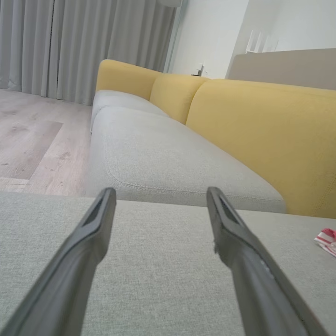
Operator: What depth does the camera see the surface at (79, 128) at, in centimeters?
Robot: 208.9 centimeters
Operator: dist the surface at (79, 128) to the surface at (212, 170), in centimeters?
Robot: 175.1 centimeters
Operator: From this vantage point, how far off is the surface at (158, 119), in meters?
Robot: 1.283 meters
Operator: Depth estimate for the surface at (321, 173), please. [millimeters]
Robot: 661 millimeters
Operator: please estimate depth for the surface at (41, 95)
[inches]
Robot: 123.2 inches
